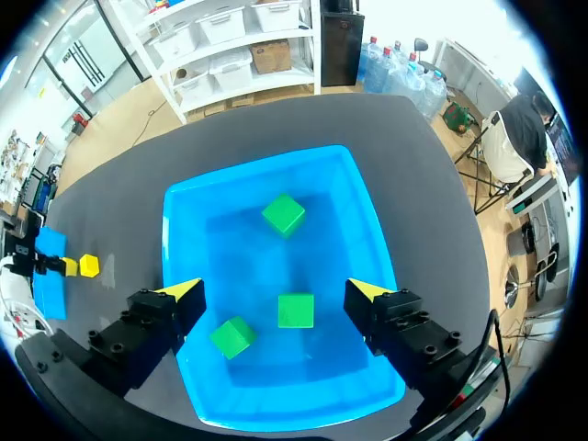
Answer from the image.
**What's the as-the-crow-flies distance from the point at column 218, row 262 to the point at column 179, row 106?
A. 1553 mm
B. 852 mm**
A

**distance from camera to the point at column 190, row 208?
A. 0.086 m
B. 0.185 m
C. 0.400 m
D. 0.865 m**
B

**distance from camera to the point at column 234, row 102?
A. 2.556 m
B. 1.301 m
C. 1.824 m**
B

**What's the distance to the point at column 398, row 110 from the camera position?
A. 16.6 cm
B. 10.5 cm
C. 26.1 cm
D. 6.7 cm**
C

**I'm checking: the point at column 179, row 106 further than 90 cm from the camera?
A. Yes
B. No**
A

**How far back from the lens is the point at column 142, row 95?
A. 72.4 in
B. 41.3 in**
A

